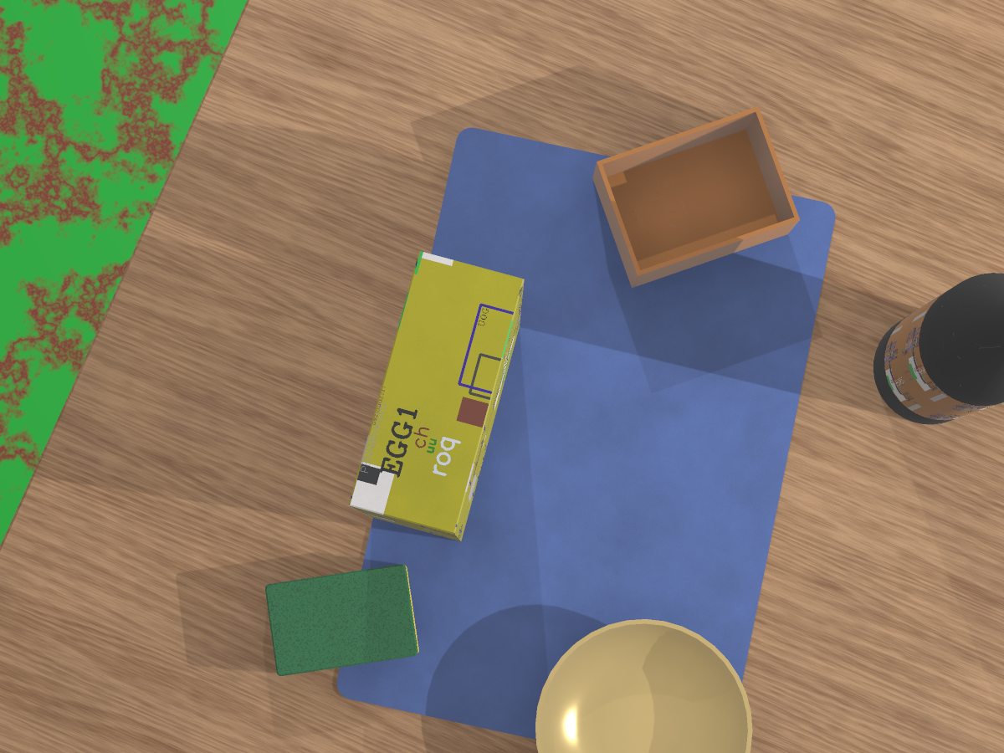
Prompt: I'm trying to tell which is farther from the camera, the bin @ (695, 197) or the box @ (439, 396).
Response: The bin.

Prompt: I'm trying to tell which is farther from the camera, the spot at pixel (747, 115) or the spot at pixel (467, 417).
Response: The spot at pixel (747, 115).

Prompt: Guess how far the sponge @ (341, 620) is from the lens.
Response: Approx. 135 cm.

Prompt: Please compute the straight-line distance between the spot at pixel (715, 233) and the box @ (439, 396).
Response: Approx. 32 cm.

Prompt: Less than 200 cm between the lens and the spot at pixel (602, 747)?
Response: Yes.

